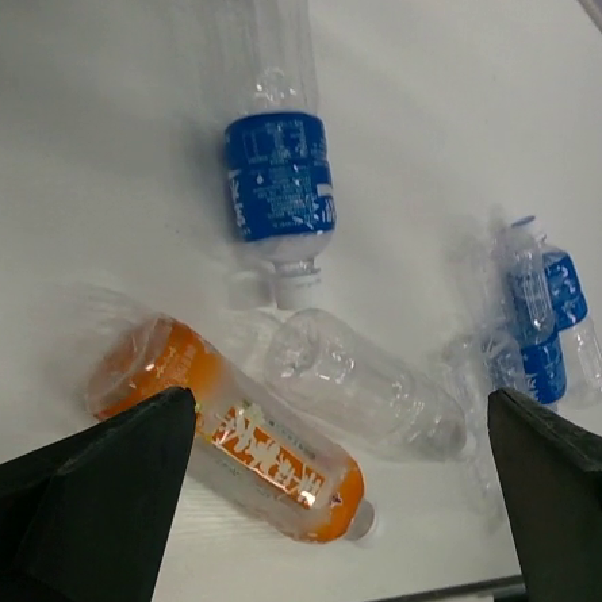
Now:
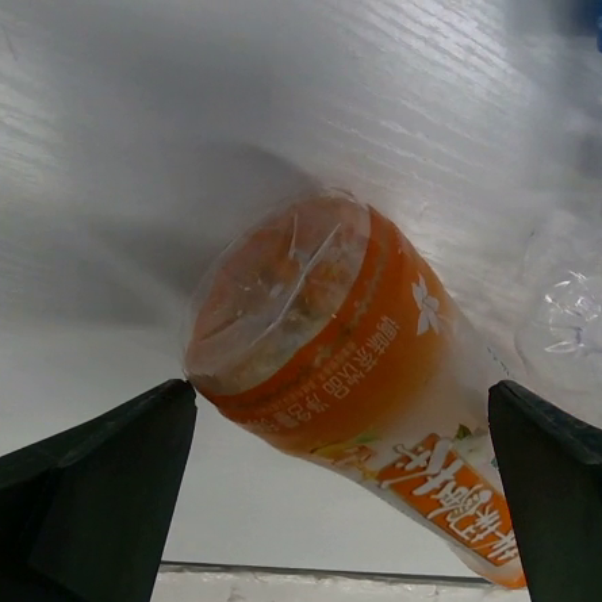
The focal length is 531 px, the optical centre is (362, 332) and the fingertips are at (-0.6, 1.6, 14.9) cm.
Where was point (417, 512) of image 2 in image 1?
[241, 464]
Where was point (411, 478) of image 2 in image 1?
[230, 438]
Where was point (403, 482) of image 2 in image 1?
[227, 442]
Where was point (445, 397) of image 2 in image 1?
[230, 384]
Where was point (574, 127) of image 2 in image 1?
[250, 278]
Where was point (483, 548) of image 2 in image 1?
[292, 492]
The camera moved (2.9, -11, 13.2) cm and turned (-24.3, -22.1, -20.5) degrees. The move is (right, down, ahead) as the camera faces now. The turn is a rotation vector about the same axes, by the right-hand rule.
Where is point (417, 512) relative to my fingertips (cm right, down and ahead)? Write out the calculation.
Match in image 1: (241, 464)
Lens distortion: small
Corrected for the turn = (241, 464) rotated by (24.3, 22.1, 20.5) degrees = (450, 224)
Shift in y = 224 − 512 = -288 px
Pixels from centre = 224 − 332 = -108 px
Depth = (focal length × move down − pixels from centre × move ahead) ÷ shift = (531 × (-11) − (-108) × 13.2) ÷ (-288) = (-5841 − (-1425.6)) ÷ (-288) = -4415.4 ÷ (-288) = 15.3 cm
Right of the camera = (x − centre x) × depth ÷ focal length = (417 − 362) × 15.3 ÷ 531 = 1.6 cm
Down from the camera = (y − centre y) × depth ÷ focal length = (512 − 332) × 15.3 ÷ 531 = 5.2 cm
From the fingertips = (right, down, depth) − fingertips = (1.6, 5.2, 15.3) − (-0.6, 1.6, 14.9) = (2.2, 3.6, 0.4) cm
If I closed now, would that point be between the fingertips? no
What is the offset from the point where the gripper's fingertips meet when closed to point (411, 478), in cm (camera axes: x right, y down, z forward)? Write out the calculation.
Match in image 1: (230, 438)
Lens distortion: small
Corrected for the turn = (230, 438) rotated by (24.3, 22.1, 20.5) degrees = (449, 196)
Shift in y = 196 − 478 = -282 px
Pixels from centre = 196 − 332 = -136 px
Depth = (focal length × move down − pixels from centre × move ahead) ÷ shift = (531 × (-11) − (-136) × 13.2) ÷ (-282) = (-5841 − (-1795.2)) ÷ (-282) = -4045.8 ÷ (-282) = 14.3 cm
Right of the camera = (x − centre x) × depth ÷ focal length = (411 − 362) × 14.3 ÷ 531 = 1.3 cm
Down from the camera = (y − centre y) × depth ÷ focal length = (478 − 332) × 14.3 ÷ 531 = 3.9 cm
From the fingertips = (right, down, depth) − fingertips = (1.3, 3.9, 14.3) − (-0.6, 1.6, 14.9) = (1.9, 2.3, -0.6) cm
If I closed now, would that point be between the fingertips? yes
